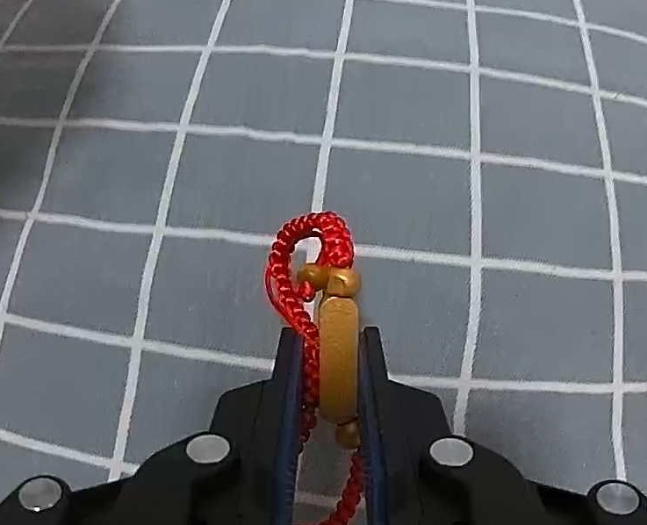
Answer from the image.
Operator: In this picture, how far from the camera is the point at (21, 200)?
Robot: 168 mm
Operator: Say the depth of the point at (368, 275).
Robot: 159 mm
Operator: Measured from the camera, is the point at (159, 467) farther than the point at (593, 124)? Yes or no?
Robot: no
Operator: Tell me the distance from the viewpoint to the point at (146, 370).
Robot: 148 mm
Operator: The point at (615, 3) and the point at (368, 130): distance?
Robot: 143 mm
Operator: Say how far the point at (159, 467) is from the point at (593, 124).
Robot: 181 mm
